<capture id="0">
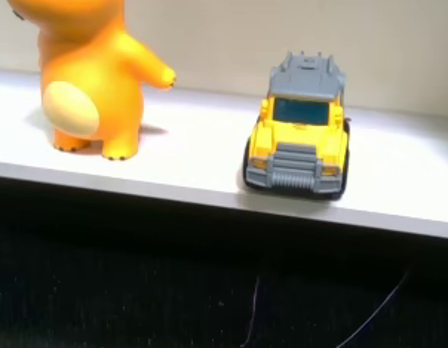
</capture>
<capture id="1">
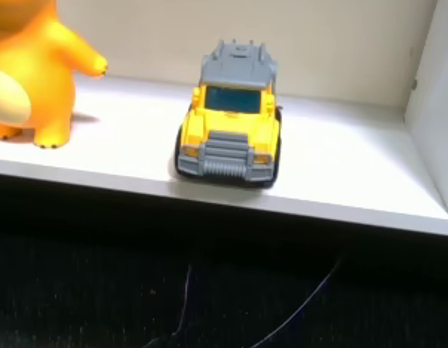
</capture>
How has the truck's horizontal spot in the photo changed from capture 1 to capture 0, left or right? right
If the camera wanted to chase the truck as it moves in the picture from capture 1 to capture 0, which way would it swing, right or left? right
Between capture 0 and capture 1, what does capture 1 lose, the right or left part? left
